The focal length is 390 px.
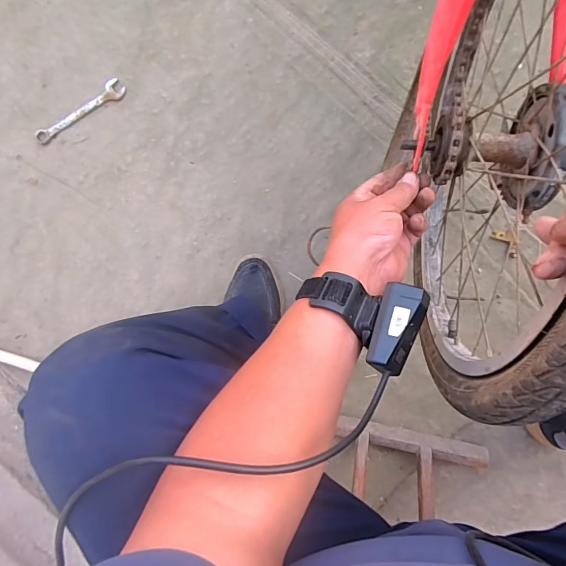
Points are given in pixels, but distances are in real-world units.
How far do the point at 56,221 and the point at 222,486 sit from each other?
0.674m

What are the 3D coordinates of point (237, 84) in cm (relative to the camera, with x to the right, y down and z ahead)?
(-7.9, -34.2, 67.6)

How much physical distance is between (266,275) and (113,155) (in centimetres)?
34.9

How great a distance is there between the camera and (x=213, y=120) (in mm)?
686

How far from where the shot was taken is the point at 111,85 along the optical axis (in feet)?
2.239

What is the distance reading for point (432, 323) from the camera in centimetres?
46.5

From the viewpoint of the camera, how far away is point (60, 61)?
69.0 centimetres

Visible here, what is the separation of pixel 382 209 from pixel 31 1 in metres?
0.746

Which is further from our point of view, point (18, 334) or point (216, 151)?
point (18, 334)

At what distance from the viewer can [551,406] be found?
0.226 metres

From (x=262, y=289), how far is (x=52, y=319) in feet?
1.375

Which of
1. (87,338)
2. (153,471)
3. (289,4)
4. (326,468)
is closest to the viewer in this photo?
(153,471)

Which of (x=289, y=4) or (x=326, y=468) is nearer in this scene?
(x=289, y=4)

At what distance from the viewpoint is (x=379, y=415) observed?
2.347ft

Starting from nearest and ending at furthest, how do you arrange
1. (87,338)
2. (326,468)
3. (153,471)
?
(153,471) → (87,338) → (326,468)

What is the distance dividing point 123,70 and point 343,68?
0.379m

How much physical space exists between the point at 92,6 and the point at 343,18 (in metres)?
0.430

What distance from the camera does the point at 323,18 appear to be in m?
0.646

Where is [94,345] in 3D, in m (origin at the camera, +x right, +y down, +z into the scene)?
(-0.136, 0.045, 0.285)

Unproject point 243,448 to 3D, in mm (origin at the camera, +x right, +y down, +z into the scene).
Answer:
(-25, 104, 247)

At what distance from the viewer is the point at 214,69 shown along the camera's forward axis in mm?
675

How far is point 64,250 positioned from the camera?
743mm

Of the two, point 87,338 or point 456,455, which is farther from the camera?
point 456,455
